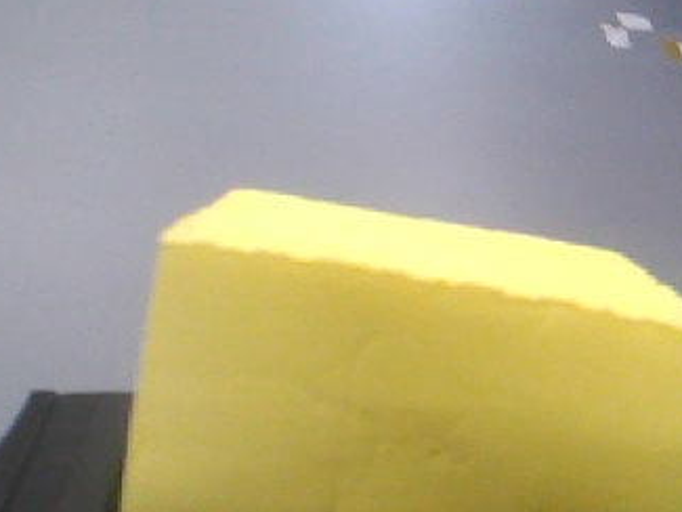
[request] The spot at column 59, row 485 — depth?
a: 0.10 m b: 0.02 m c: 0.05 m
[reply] a
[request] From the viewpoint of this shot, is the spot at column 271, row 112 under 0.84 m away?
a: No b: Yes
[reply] a
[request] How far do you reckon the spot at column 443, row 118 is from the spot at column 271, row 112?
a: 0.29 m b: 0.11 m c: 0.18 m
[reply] a
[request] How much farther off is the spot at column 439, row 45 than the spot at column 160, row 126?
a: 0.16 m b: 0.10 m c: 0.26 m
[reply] c
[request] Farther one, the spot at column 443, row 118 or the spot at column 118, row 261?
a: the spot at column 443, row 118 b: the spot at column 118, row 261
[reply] a
